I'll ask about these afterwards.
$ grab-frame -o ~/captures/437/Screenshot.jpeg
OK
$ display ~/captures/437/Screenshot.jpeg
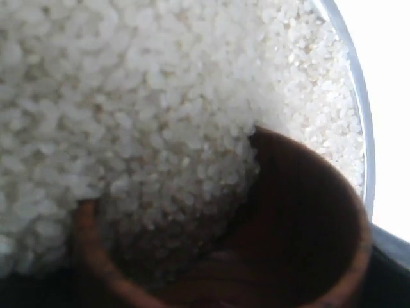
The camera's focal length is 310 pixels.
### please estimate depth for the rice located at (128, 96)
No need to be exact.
About 8cm

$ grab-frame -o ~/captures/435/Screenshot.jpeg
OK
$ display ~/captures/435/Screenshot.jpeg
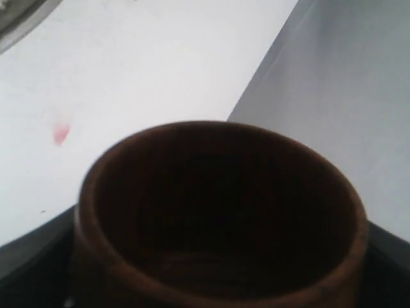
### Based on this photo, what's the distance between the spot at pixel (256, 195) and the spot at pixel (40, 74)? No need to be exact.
About 17cm

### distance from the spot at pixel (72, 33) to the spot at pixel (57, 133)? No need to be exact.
About 9cm

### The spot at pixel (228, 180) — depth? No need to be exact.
About 12cm

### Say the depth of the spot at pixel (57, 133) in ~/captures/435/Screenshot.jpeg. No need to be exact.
About 26cm

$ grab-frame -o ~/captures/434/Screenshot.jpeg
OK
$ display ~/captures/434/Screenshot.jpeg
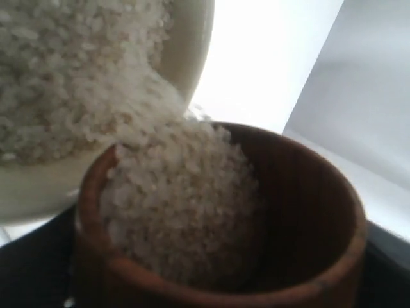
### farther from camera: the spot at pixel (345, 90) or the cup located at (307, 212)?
The spot at pixel (345, 90)

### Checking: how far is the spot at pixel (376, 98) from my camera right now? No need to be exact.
About 49cm

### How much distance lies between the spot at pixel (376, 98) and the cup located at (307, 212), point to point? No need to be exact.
About 46cm

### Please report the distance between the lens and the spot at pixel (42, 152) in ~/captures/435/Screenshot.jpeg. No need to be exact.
About 26cm

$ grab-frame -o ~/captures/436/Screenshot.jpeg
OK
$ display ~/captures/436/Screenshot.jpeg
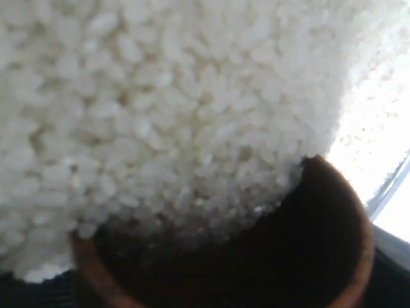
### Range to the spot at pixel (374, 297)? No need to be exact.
About 8cm

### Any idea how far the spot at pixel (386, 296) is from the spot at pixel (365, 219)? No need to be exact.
About 2cm

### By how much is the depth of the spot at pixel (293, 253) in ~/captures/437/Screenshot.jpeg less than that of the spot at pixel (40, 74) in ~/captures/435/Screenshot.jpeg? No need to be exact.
11cm

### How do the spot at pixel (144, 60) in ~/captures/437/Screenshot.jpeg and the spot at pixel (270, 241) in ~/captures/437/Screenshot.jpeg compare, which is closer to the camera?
The spot at pixel (144, 60) in ~/captures/437/Screenshot.jpeg

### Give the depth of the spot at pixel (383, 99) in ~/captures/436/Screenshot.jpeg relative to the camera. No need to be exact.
About 13cm

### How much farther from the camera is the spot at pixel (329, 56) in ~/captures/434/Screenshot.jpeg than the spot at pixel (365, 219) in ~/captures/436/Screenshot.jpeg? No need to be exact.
46cm

